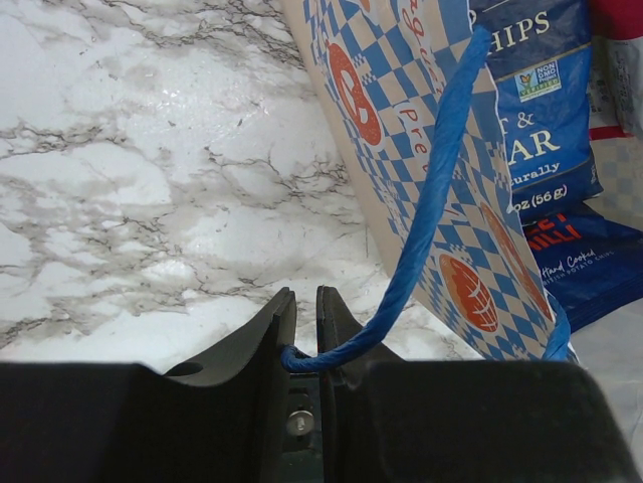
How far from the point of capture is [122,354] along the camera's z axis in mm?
360

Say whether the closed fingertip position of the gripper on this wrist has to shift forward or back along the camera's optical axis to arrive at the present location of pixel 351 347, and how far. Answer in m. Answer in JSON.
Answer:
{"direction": "back", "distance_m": 0.064}

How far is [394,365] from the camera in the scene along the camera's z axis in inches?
1.32

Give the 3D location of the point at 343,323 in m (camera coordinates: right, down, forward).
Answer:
(0.005, 0.020, 0.103)

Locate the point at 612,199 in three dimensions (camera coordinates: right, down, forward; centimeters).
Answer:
(21.5, -3.5, 29.2)

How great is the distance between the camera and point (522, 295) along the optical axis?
0.16 metres

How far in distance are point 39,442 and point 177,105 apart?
332mm

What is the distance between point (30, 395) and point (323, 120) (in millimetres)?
335

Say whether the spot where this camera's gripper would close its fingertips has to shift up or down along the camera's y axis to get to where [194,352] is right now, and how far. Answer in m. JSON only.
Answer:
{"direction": "down", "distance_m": 0.082}

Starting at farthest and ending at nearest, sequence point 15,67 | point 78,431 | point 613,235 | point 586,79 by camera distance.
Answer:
1. point 15,67
2. point 613,235
3. point 586,79
4. point 78,431

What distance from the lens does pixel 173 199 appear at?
33.5cm

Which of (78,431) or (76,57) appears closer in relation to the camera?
(78,431)

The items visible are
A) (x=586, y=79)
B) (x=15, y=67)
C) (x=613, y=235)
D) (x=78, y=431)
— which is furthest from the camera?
(x=15, y=67)

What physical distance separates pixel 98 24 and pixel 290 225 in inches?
8.45

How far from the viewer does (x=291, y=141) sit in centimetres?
34.2

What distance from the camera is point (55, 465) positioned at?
0.03 meters

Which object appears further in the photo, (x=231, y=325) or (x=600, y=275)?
(x=231, y=325)

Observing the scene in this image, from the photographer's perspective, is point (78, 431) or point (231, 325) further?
point (231, 325)

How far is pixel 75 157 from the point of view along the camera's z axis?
0.31 meters

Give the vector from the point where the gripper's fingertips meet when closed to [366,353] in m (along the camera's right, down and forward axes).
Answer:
(0.016, 0.004, -0.065)

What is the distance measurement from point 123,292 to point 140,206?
0.258 ft

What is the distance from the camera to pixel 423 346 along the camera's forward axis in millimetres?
419

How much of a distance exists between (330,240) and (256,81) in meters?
0.15

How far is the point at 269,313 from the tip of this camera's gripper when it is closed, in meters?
0.04

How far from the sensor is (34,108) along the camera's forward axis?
30.0 cm

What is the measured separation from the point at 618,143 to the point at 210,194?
1.022ft

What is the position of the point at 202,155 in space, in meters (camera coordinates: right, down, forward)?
(-0.104, -0.077, 0.331)
